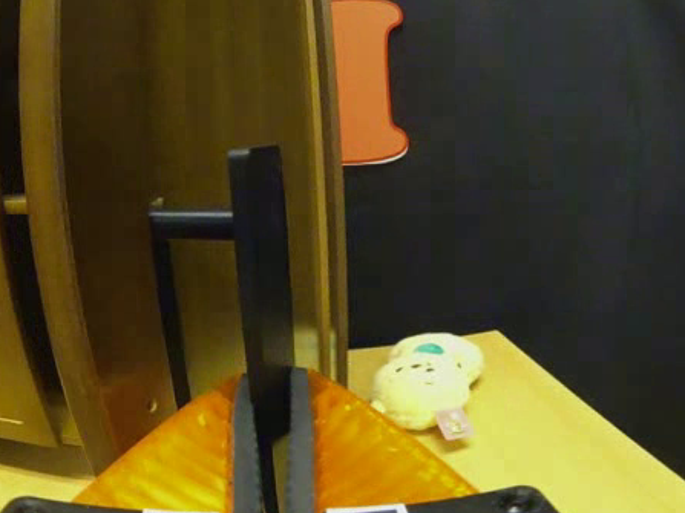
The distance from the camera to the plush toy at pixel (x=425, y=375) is 65.0 centimetres.
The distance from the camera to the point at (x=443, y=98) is 85.2 centimetres.
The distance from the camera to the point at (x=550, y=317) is 98.0 centimetres.
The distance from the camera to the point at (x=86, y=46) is 11.4 centimetres.
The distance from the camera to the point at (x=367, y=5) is 78.2 centimetres.
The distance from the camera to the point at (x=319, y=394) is 13.9 centimetres.
